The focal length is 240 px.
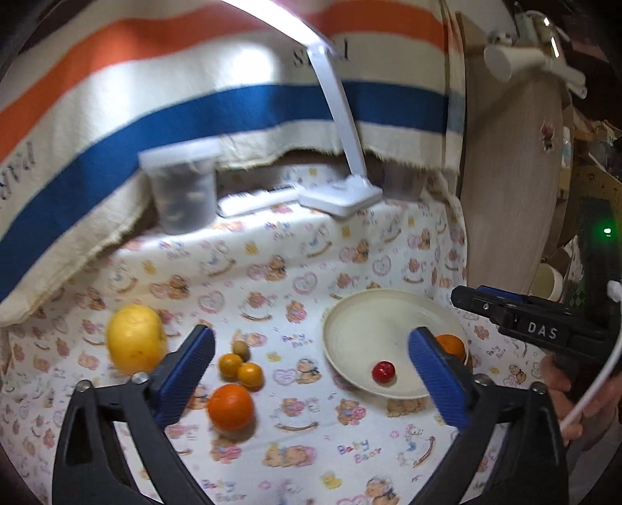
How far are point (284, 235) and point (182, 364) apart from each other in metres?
0.233

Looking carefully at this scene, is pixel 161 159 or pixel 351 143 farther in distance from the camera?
pixel 351 143

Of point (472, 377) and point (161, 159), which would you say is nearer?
point (472, 377)

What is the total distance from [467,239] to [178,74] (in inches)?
22.09

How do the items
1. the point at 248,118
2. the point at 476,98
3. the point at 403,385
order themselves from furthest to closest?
the point at 476,98
the point at 248,118
the point at 403,385

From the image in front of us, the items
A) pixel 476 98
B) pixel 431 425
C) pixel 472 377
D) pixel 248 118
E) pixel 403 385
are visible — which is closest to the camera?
pixel 472 377

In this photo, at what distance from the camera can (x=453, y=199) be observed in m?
0.381

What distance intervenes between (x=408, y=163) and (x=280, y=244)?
0.213 m

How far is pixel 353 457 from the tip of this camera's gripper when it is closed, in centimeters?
15.6

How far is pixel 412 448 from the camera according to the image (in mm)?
160

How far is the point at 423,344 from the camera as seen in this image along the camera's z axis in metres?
0.090

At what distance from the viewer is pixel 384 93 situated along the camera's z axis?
0.248 meters

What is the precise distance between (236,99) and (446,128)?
286 millimetres

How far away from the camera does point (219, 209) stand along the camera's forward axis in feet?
0.986

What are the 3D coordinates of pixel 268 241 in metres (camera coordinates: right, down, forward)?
(-0.051, -0.022, 0.292)

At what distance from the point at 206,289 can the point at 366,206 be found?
0.250 metres

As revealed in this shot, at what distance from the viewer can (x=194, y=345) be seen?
89 mm

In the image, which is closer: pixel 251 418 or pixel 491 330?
pixel 251 418

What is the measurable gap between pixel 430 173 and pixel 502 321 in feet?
1.259

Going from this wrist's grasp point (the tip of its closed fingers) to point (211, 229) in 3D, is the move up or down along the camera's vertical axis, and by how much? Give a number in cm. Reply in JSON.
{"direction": "up", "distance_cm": 7.1}

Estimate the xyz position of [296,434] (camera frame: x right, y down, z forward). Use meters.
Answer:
(-0.012, 0.170, 0.186)

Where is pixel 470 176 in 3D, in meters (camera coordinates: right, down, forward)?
(0.307, -0.158, 0.361)

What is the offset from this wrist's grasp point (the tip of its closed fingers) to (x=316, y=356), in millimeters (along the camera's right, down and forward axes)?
(9, 86, 150)

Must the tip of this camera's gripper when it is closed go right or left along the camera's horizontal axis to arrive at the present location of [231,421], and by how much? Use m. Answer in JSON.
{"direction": "left", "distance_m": 0.070}

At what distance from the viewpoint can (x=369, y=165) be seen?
1.276 ft

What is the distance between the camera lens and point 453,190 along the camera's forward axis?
40.9 centimetres

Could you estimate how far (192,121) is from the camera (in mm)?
254
